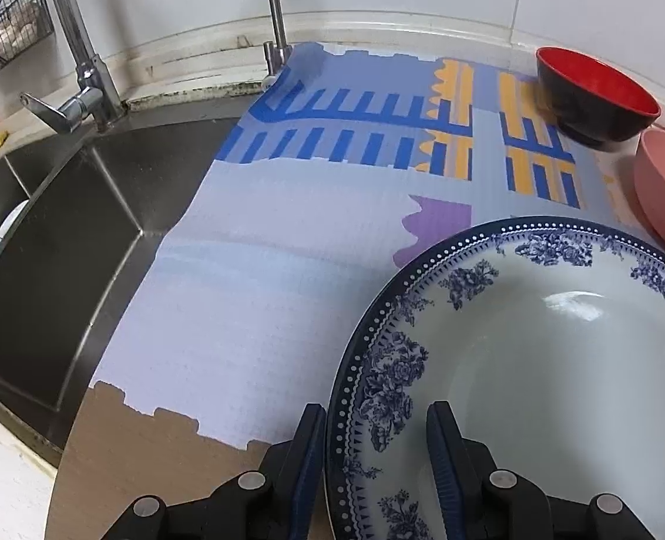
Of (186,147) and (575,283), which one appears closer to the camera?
(575,283)

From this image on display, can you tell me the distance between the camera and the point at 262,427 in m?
0.140

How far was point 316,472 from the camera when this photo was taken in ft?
0.302

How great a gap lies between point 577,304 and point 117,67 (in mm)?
619

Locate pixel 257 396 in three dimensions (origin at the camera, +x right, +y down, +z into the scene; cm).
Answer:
(-3.4, 5.4, 14.9)

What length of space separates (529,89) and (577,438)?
1.081 ft

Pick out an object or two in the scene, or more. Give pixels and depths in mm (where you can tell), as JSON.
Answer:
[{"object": "counter", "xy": [145, 462], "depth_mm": 134}, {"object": "chrome tap", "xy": [80, 68]}, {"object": "wire basket", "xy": [11, 17]}, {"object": "steel sink", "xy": [45, 250]}, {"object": "blue-and-white floral plate", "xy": [556, 392], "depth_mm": 126}, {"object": "thinner spout", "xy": [272, 10]}]

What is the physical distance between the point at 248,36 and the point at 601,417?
0.482 metres

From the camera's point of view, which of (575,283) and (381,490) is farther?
(575,283)

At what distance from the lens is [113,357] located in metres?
0.173

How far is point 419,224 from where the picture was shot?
19.9cm

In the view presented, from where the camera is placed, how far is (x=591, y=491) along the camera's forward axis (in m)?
0.096

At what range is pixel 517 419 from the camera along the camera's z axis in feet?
0.396

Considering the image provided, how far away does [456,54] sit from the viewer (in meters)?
0.321

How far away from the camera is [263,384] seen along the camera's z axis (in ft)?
0.500

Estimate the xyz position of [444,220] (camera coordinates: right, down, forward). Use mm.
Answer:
(63, -29, 199)

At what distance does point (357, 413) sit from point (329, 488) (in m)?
0.027

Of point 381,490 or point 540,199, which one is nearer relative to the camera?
point 381,490
